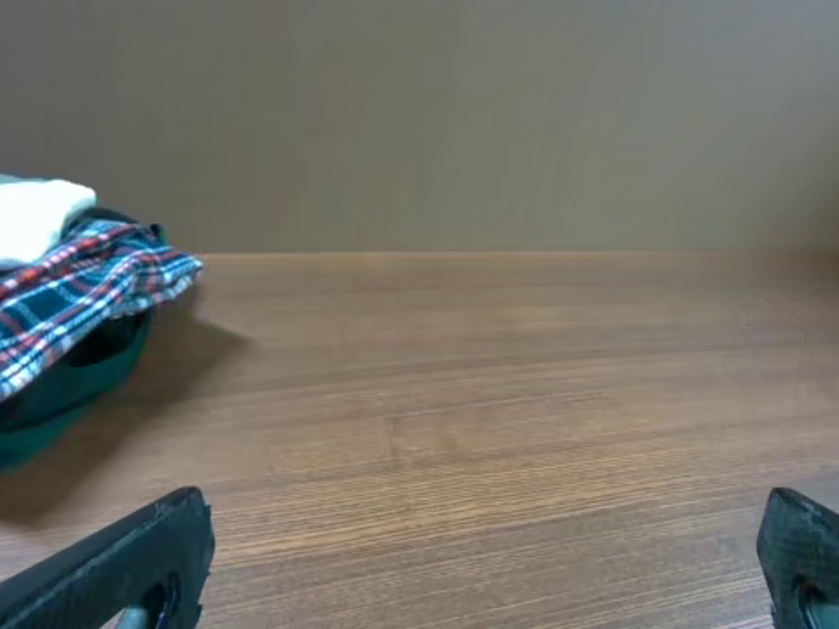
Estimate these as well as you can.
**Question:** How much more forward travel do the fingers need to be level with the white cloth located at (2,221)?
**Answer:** The white cloth located at (2,221) is 0.250 m ahead.

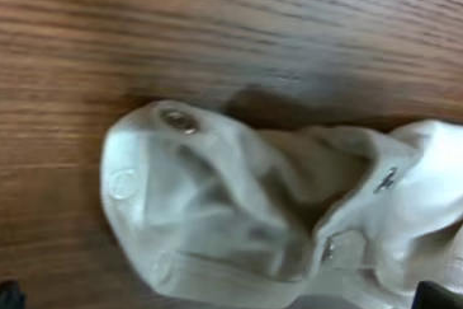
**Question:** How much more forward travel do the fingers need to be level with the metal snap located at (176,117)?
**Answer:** The metal snap located at (176,117) is 0.030 m ahead.

